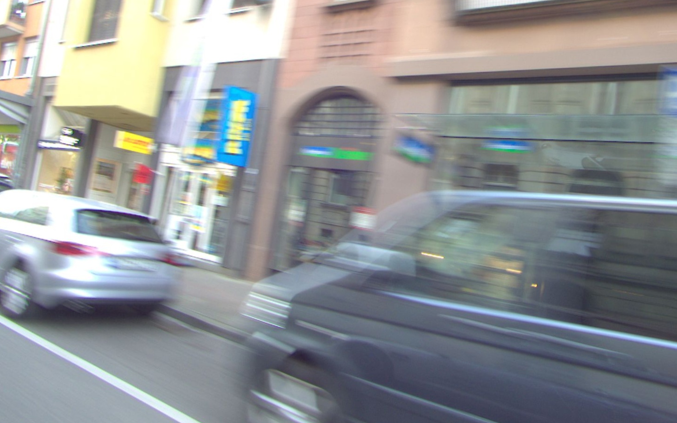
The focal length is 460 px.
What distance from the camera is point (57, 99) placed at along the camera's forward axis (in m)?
14.1

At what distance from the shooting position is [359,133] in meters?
9.85

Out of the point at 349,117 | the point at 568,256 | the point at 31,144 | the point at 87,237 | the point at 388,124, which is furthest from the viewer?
the point at 31,144

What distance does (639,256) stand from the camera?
2.04m

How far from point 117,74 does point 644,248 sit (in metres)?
13.0

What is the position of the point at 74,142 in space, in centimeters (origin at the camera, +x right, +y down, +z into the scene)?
(-799, -202, 1483)

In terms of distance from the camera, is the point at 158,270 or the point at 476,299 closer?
the point at 476,299

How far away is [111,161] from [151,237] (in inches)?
429

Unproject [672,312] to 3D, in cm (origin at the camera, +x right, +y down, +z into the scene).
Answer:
(147, 43, 191)

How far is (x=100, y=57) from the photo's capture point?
42.5 feet

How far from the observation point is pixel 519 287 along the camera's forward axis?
230cm

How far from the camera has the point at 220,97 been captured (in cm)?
1178

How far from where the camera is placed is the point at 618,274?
2020 millimetres

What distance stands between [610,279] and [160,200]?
12.3 m

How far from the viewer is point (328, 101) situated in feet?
32.0

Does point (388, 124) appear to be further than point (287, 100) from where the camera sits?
No

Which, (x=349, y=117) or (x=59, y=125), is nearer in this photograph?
(x=349, y=117)

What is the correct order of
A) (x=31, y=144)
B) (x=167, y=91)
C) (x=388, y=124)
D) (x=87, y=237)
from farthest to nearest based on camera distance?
(x=31, y=144) → (x=167, y=91) → (x=388, y=124) → (x=87, y=237)

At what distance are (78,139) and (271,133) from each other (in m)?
8.00

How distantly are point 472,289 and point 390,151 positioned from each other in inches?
171

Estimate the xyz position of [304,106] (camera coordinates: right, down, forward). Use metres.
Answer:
(-0.69, -2.14, 9.94)

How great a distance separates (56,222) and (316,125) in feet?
17.7

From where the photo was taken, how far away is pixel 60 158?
17680 millimetres
